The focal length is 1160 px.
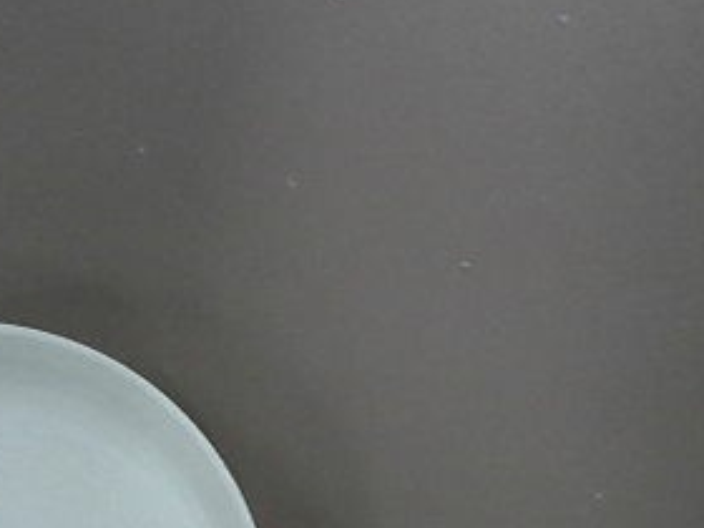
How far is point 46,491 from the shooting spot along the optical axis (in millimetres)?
398

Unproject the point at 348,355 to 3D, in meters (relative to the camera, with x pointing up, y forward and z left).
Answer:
(-0.032, 0.407, 0.001)

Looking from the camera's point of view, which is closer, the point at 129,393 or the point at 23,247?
the point at 129,393

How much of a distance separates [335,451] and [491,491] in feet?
0.185

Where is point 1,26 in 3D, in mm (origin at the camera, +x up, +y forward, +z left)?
(83, 424, 123)

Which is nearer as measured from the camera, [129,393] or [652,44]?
[129,393]

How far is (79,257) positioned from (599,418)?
191mm

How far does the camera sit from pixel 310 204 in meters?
0.414

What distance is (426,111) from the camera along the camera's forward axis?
0.418 metres

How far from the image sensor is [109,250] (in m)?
0.413

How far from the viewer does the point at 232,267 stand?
0.412 m

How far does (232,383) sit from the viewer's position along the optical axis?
1.334ft

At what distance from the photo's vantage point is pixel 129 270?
0.412 metres

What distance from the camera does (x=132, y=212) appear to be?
0.415m

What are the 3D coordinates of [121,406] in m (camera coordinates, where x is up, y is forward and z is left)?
(-0.048, 0.390, 0.077)

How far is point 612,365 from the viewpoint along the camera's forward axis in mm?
405

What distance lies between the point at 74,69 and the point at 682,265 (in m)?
0.226

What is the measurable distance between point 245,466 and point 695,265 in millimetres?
174

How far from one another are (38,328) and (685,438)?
0.230 meters

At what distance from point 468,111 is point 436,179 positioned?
2.7 centimetres
